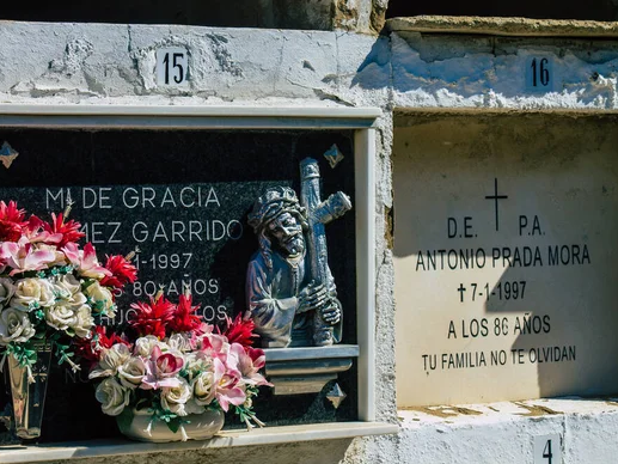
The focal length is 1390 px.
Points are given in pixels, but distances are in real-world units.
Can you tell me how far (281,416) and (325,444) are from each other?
0.25m

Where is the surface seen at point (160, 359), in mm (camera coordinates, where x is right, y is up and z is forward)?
(-518, -445, 4838)

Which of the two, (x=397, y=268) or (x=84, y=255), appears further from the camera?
(x=397, y=268)

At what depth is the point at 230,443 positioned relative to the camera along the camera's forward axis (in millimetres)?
5049

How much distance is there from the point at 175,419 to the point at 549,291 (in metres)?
2.02

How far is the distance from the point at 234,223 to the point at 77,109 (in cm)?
74

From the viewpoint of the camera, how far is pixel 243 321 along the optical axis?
5150 millimetres

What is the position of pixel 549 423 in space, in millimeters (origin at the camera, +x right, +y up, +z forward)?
(1002, -800, 5792)

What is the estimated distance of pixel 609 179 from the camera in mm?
6244

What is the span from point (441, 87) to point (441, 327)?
3.40 feet

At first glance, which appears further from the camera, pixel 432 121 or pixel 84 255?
pixel 432 121

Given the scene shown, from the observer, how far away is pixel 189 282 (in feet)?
16.9

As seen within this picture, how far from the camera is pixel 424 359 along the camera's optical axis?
587cm

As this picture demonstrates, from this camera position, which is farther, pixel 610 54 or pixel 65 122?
pixel 610 54

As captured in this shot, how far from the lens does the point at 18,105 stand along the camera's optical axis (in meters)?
4.84

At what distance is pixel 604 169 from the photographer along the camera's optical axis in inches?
245

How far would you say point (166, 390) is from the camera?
4800mm

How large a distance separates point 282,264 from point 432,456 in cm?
104

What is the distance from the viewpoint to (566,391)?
6.17m

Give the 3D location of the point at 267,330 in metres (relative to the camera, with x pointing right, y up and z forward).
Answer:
(-0.16, -0.37, 5.21)

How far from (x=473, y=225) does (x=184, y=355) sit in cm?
165
